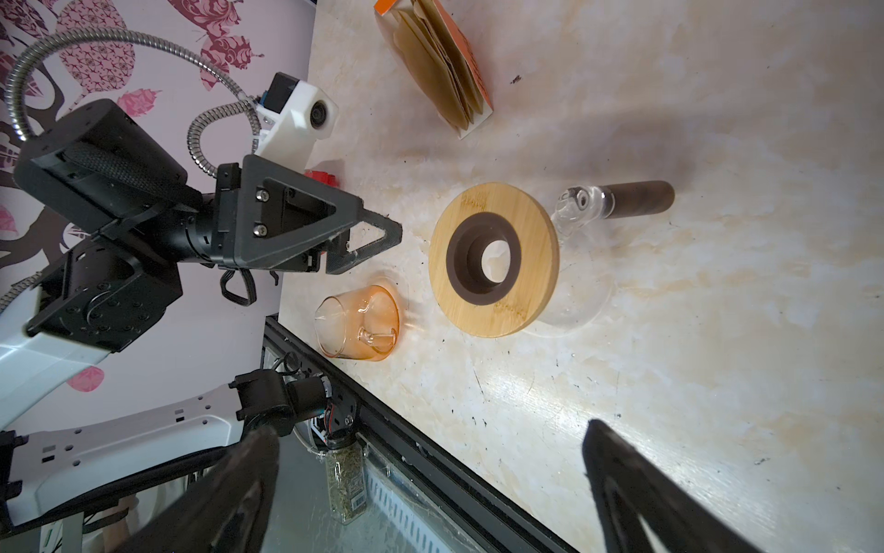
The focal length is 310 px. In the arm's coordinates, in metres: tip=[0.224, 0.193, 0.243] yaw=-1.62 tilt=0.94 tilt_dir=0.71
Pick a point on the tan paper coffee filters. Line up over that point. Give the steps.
Tan paper coffee filters: pixel (430, 58)
Where the gripper would land: (613, 358)
Error right in the picture ~ -0.129 m
Error up in the picture ~ 0.289 m
Picture right, in the arm's axes = (cos(yaw), sin(yaw)) = (cos(-1.62), sin(-1.62)) = (-0.049, -0.999)
Picture up, in the arm's axes = (-sin(yaw), cos(yaw)) = (0.999, -0.049)
Move = error right * picture right + error up * picture up = -0.129 * (-0.049, -0.999) + 0.289 * (0.999, -0.049) = (0.295, 0.115) m
Goal = tip + move = (0.224, 0.193) + (0.295, 0.115) = (0.519, 0.308) m
Distance to move = sqrt(0.295**2 + 0.115**2) = 0.317 m
Lined up to begin with (within 0.02 m)? 0.317 >= 0.02, so no
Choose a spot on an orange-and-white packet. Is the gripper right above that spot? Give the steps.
Orange-and-white packet: pixel (471, 67)
Where the gripper would land: (613, 358)
Error right in the picture ~ -0.099 m
Error up in the picture ~ 0.280 m
Picture right, in the arm's axes = (cos(yaw), sin(yaw)) = (cos(-1.62), sin(-1.62)) = (-0.049, -0.999)
Picture up, in the arm's axes = (-sin(yaw), cos(yaw)) = (0.999, -0.049)
Move = error right * picture right + error up * picture up = -0.099 * (-0.049, -0.999) + 0.280 * (0.999, -0.049) = (0.285, 0.085) m
Goal = tip + move = (0.224, 0.193) + (0.285, 0.085) = (0.509, 0.278) m
Distance to move = sqrt(0.285**2 + 0.085**2) = 0.297 m
Lined up (within 0.02 m)? 0.297 >= 0.02, so no
